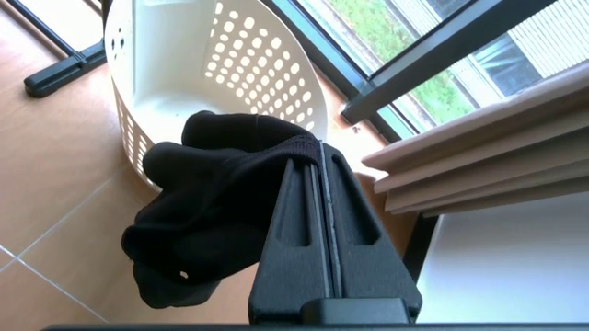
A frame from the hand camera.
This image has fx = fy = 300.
| pixel 98,308 camera distance | 52.8 cm |
| distance from camera to pixel 81,285 | 52.4 cm |
| 3D dist pixel 14,282 to pixel 83,297 | 10.4 cm |
| pixel 167,126 distance from viewpoint | 67.2 cm |
| camera range to pixel 286,46 | 60.8 cm |
